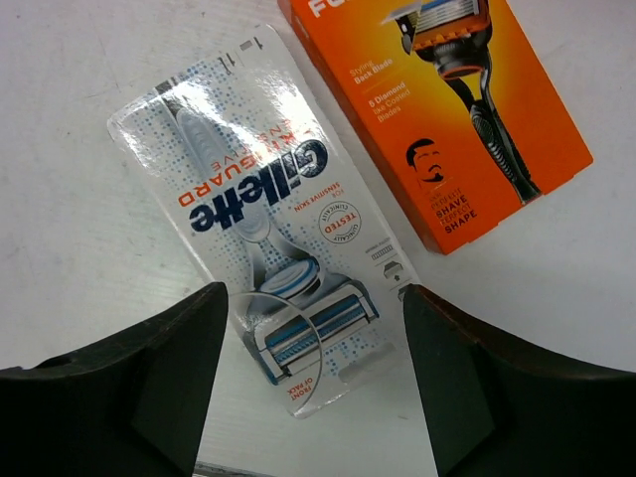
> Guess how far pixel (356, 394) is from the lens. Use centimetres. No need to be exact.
approx. 25cm
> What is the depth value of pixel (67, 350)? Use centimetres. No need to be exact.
approx. 24cm
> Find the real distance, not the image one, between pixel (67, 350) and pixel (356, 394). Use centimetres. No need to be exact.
approx. 18cm
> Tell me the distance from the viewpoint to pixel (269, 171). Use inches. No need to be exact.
approx. 8in
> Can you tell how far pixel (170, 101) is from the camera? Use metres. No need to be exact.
approx. 0.21m
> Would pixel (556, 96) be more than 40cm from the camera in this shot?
no
